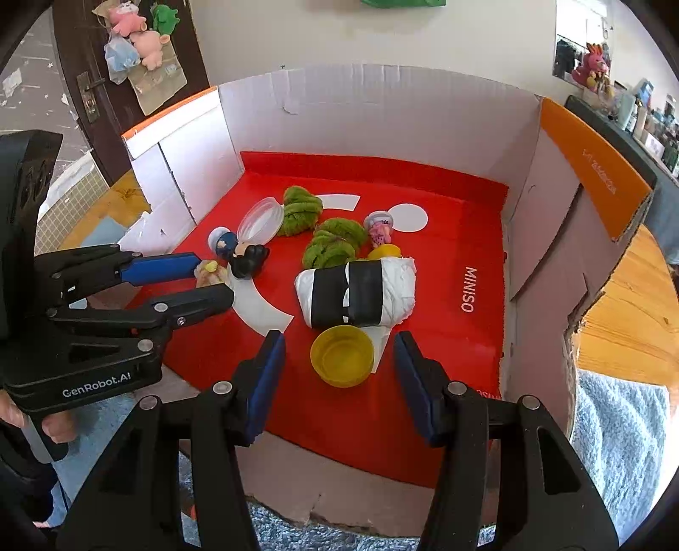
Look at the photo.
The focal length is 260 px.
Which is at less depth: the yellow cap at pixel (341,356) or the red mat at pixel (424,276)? The yellow cap
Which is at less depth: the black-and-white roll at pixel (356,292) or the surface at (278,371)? The surface at (278,371)
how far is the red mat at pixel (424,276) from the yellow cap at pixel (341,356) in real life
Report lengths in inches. 2.9 in
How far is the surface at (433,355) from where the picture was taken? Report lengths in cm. 12.4 cm
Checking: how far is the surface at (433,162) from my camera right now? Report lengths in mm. 185 mm
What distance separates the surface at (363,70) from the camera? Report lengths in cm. 15.2 cm
